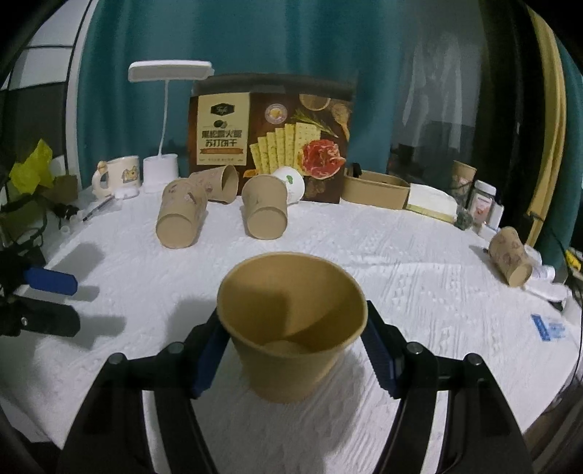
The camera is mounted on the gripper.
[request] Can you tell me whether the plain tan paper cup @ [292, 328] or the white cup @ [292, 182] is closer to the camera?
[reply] plain tan paper cup
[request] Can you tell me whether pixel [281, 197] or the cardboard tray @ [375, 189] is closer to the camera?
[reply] pixel [281, 197]
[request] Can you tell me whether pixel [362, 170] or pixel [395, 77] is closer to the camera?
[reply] pixel [395, 77]
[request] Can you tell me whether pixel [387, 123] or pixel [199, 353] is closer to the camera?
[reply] pixel [199, 353]
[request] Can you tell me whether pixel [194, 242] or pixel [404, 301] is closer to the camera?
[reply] pixel [404, 301]
